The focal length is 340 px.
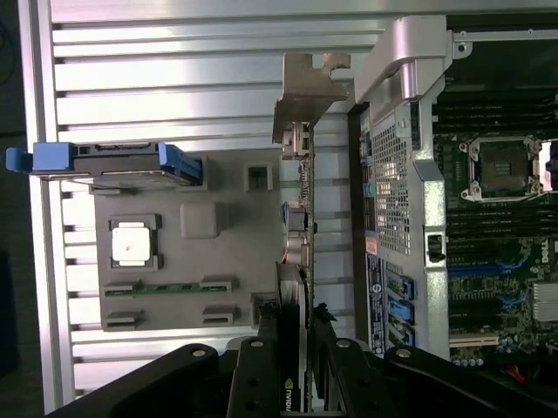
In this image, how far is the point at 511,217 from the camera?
0.399m

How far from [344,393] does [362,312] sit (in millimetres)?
340

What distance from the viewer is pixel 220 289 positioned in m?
0.385

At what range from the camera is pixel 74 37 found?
0.407m

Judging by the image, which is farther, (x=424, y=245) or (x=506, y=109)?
(x=506, y=109)

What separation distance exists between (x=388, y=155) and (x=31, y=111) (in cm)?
41.1

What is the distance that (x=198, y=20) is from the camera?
1.336 feet

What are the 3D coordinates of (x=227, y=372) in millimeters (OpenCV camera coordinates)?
(-15, 47, 102)

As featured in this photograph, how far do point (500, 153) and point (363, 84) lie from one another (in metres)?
0.197

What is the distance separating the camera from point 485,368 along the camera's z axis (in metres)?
0.397

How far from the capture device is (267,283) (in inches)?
16.16

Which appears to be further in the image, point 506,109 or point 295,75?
point 506,109

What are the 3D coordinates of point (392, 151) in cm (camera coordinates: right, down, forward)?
(10.2, -5.5, 30.6)

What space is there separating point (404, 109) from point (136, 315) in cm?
35.0

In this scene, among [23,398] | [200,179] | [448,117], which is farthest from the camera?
[23,398]

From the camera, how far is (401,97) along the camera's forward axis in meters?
0.265

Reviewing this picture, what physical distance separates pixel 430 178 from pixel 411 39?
10.1 cm

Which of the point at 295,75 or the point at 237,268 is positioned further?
the point at 237,268

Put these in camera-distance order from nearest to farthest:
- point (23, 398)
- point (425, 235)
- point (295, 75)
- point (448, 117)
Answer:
1. point (295, 75)
2. point (425, 235)
3. point (448, 117)
4. point (23, 398)

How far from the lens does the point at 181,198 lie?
1.323ft

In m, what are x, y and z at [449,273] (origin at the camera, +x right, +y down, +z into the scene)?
(0.200, 0.071, 0.399)

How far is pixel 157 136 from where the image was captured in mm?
410

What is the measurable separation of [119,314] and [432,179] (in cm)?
35.8
